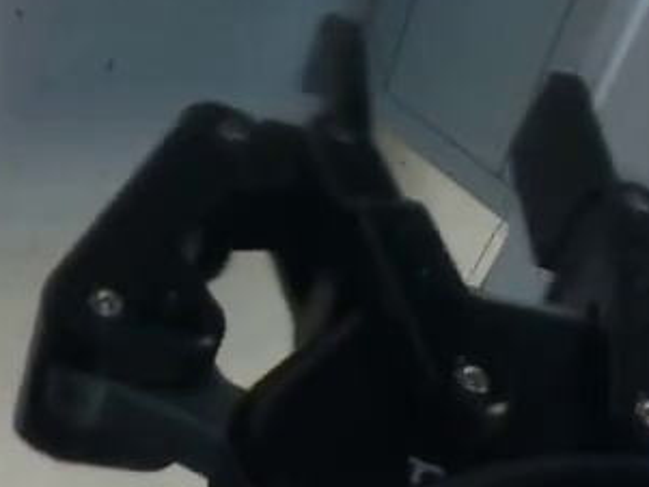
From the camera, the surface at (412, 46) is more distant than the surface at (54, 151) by 9.2 cm.
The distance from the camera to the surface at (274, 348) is 74.8 cm.
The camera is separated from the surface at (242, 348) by 72.4 cm.
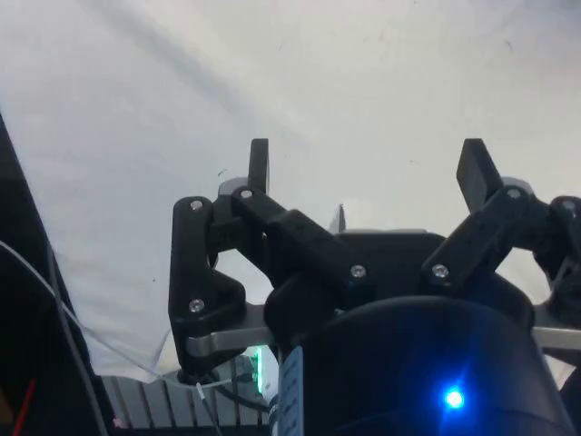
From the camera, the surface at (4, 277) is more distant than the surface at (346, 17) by 77.3 cm.
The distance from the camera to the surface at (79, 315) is 83.3 cm.
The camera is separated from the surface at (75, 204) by 69.1 cm.
